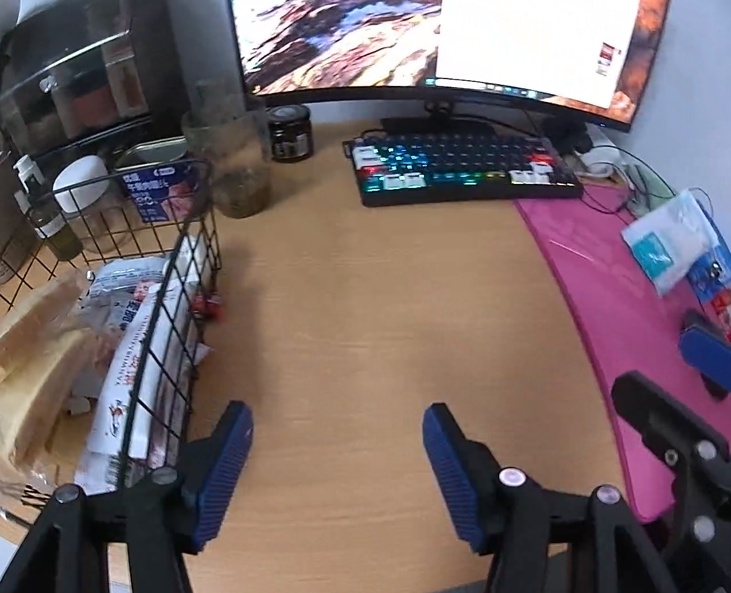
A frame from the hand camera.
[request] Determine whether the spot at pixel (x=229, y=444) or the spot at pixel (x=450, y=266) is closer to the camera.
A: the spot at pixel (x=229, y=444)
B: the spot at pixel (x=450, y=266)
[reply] A
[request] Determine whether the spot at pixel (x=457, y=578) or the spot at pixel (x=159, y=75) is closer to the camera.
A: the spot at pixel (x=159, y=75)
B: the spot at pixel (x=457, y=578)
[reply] B
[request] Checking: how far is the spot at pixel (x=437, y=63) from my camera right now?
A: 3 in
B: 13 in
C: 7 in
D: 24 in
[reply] B
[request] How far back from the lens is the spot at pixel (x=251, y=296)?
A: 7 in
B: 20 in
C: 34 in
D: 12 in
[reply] D
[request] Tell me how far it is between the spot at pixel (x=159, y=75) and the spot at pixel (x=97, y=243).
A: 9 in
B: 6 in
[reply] A
